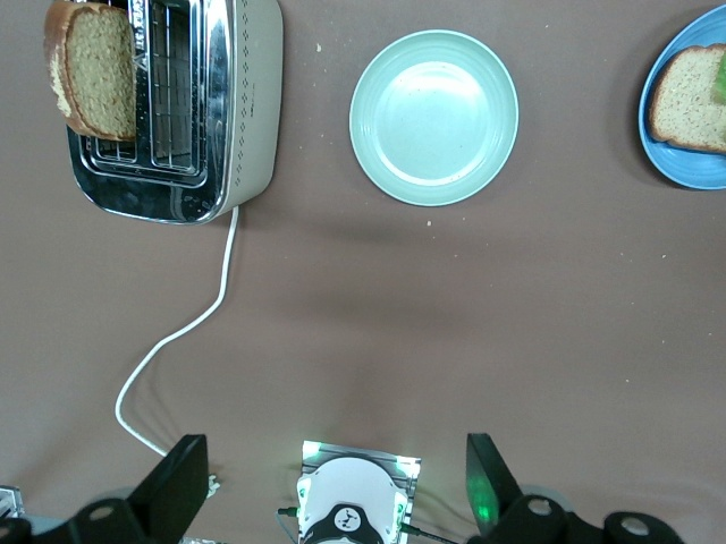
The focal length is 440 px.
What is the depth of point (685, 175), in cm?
52.8
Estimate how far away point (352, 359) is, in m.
0.663
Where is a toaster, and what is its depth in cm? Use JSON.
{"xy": [208, 56], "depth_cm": 36.6}
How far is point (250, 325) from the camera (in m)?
0.657
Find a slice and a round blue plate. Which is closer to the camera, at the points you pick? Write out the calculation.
Slice: at (89, 45), depth ~ 34.7 cm
Round blue plate: at (435, 110), depth ~ 53.0 cm
Comparison: 34.7 < 53.0
Answer: slice
